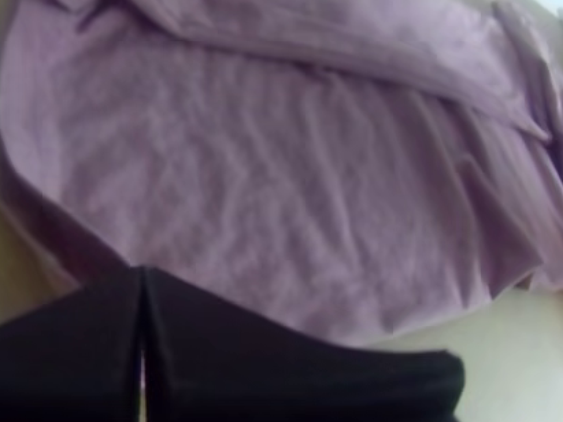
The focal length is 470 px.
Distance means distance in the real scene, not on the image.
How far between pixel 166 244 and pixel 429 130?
0.585 feet

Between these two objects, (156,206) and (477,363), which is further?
(477,363)

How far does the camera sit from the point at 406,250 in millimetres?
225

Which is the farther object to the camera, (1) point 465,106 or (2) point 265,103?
(1) point 465,106

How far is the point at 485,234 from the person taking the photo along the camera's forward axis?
260 millimetres

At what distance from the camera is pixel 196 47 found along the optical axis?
0.213 metres

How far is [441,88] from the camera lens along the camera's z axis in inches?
11.59

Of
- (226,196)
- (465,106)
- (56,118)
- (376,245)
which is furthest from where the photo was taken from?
(465,106)

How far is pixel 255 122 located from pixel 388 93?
0.101m

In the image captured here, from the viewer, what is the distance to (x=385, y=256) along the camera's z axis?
0.710ft

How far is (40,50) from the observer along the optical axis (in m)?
0.165

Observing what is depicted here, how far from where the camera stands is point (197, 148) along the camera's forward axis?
0.623ft

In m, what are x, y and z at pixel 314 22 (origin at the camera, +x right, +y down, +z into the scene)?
(0.022, -0.103, 0.250)

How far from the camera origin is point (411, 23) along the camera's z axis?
0.320 meters

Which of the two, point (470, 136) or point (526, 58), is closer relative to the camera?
point (470, 136)

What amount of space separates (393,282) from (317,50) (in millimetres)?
125

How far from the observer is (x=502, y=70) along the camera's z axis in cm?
37.9

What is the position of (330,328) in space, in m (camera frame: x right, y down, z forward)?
(0.022, 0.047, 0.187)

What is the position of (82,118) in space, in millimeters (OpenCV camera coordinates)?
(-76, -36, 169)

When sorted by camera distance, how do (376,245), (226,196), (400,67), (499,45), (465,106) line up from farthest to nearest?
(499,45) → (465,106) → (400,67) → (376,245) → (226,196)

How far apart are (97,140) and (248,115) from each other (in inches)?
2.81

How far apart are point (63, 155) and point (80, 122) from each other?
0.017 meters

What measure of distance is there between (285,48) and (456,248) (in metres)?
0.139
